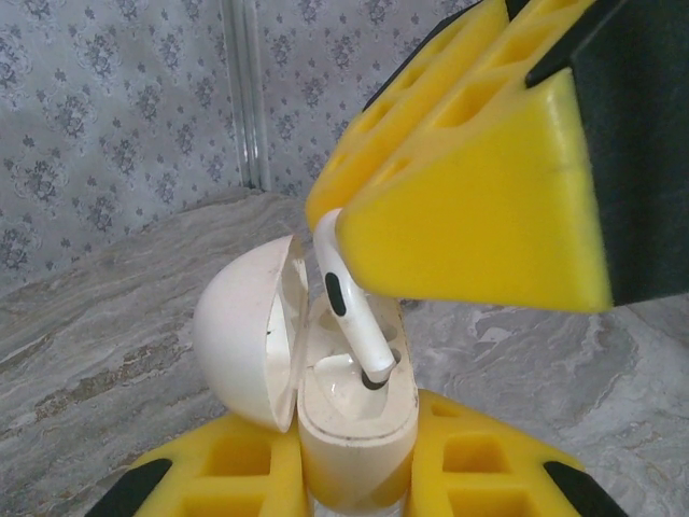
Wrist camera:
Of the two, the surface at 156,178 and the surface at 590,405, which is closest to the camera?
A: the surface at 590,405
B: the surface at 156,178
Answer: A
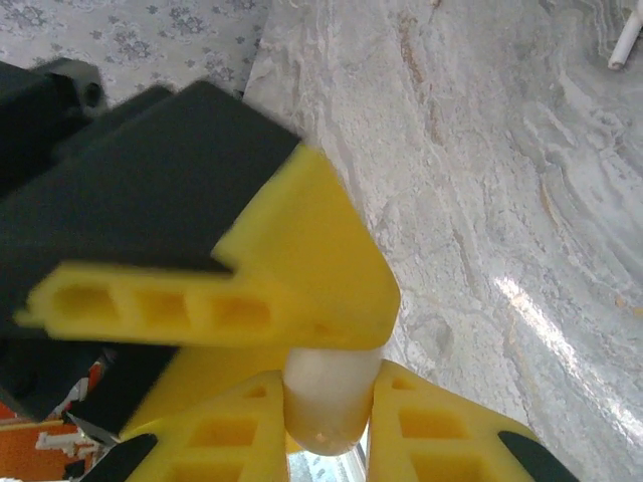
Of the two, the surface at 52,384 and the surface at 526,255, which is closest to the camera?
A: the surface at 52,384
B: the surface at 526,255
Answer: A
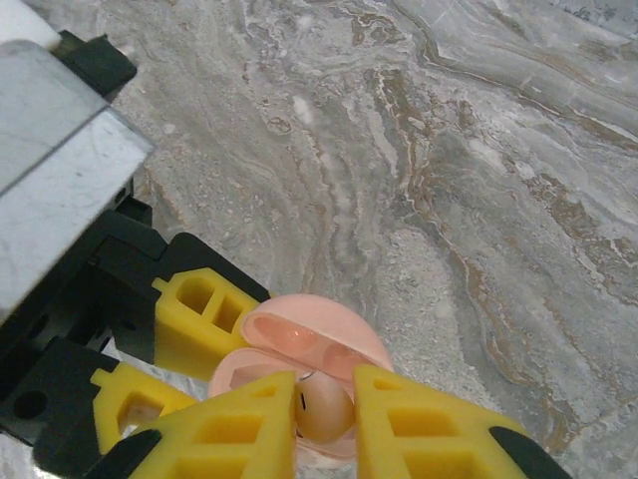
Of the two, the surface at 228,379 and the surface at 197,224, which is closest to the camera?
A: the surface at 228,379
B: the surface at 197,224
Answer: A
